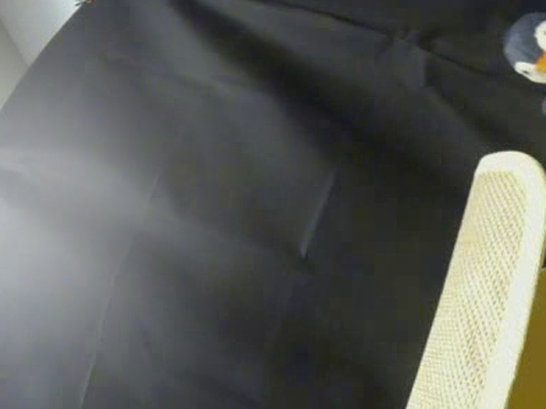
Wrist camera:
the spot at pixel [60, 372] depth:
689 millimeters
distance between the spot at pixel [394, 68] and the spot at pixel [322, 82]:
157 millimeters
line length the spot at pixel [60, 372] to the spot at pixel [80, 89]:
623 millimeters
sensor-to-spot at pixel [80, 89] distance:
896 millimeters
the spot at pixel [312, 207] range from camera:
821 millimeters
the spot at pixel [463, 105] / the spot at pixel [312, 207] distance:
412 millimeters
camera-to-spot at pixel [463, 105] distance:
886 millimeters
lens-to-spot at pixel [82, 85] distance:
900 millimeters
